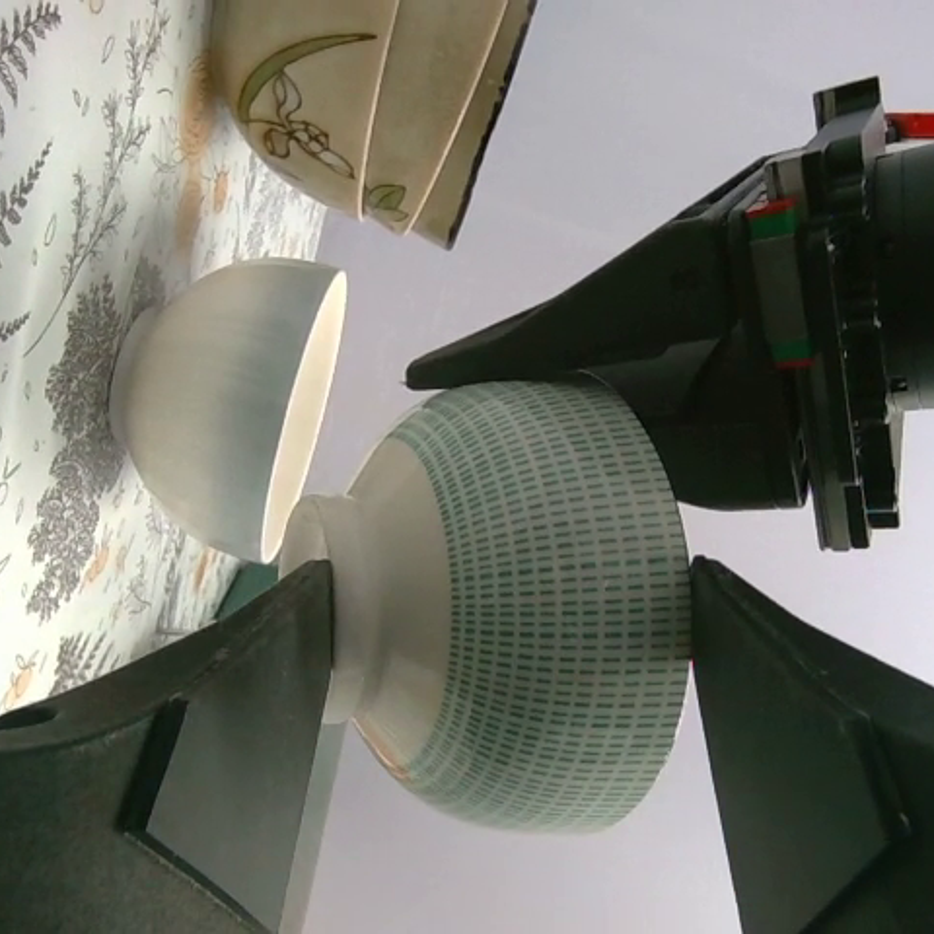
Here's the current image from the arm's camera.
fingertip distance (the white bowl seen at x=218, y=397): 5.5 in
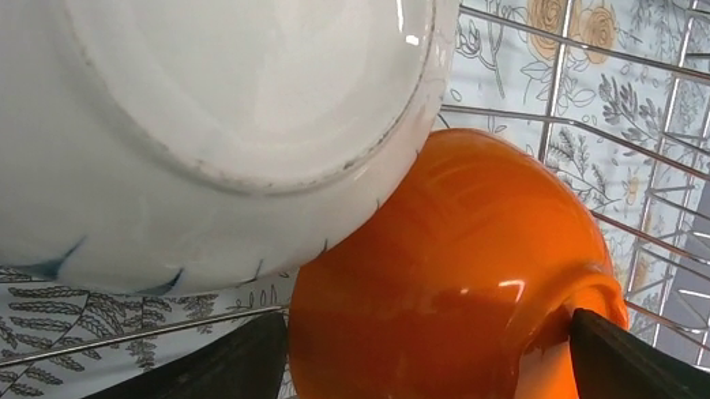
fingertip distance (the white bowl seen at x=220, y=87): 3.7 in
